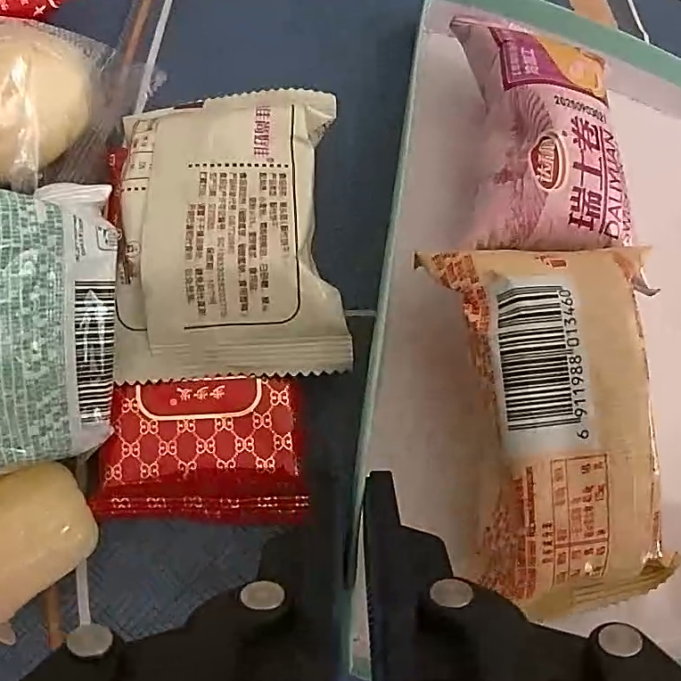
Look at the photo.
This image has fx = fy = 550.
[request] Longest visible extent of the barcode at (532, 344)?
[reply] About 31 mm
[request] Is the tan snack packet at (571, 534) or the pink packet at (552, 187) the nearer one?
[reply] The tan snack packet
[request] Guess how far the barcode at (532, 344) is from the lens.
[reply] About 114 mm
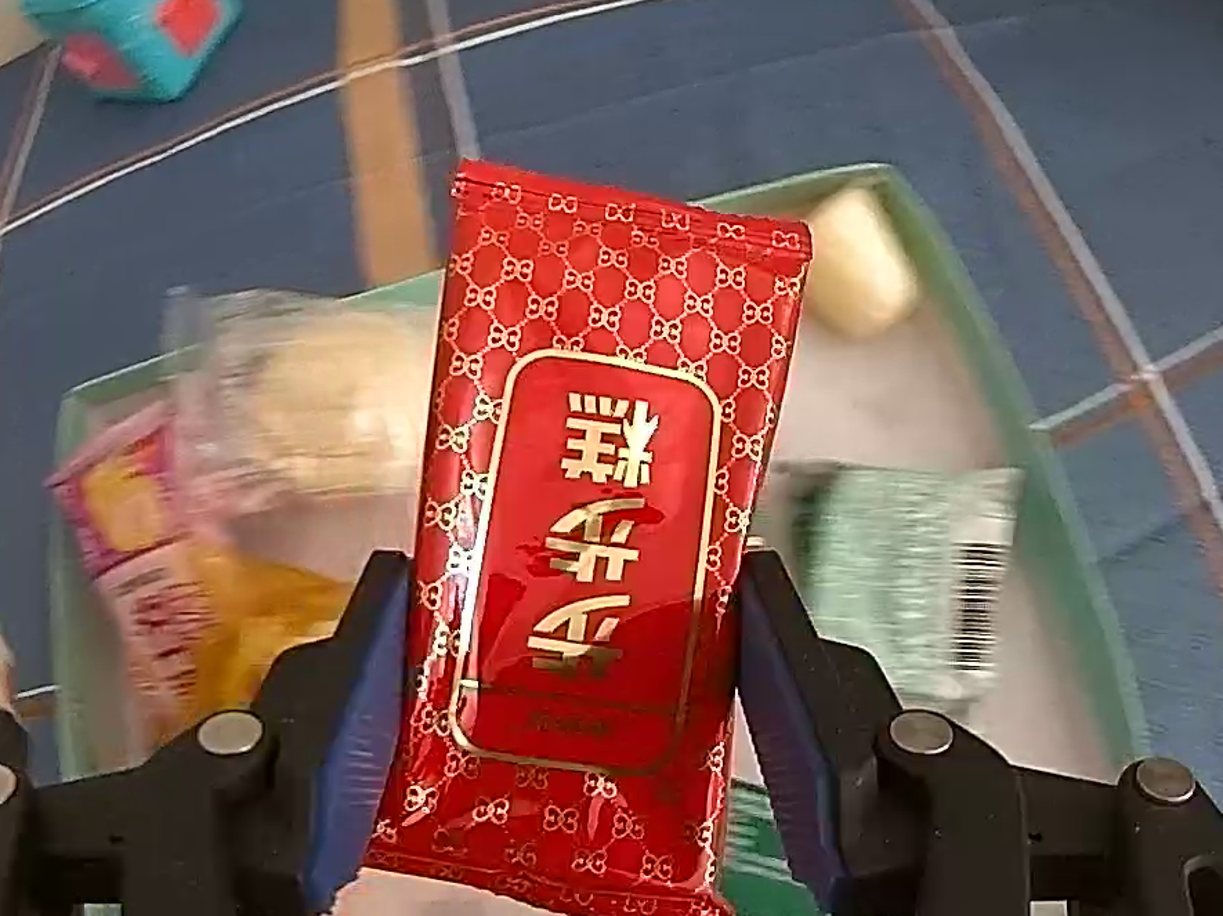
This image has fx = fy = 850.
[request] Is the red pack at (614, 350) or the green tray the nearer one?
[reply] The red pack
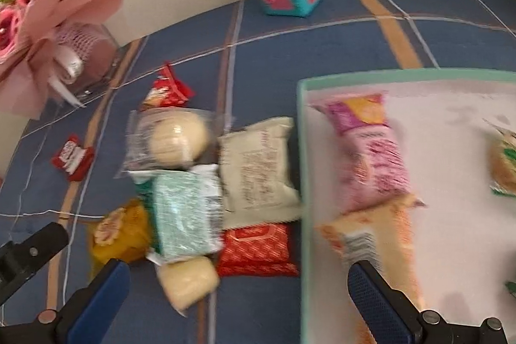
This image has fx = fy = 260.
[request] Is the red packet at (256, 249) or the pink packet at (373, 174) the nearer one?
[reply] The pink packet
